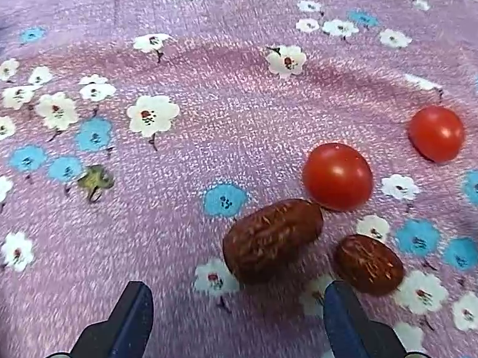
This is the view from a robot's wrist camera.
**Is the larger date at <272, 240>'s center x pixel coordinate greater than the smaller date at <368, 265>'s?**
no

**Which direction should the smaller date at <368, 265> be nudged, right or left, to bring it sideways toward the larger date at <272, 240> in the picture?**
left

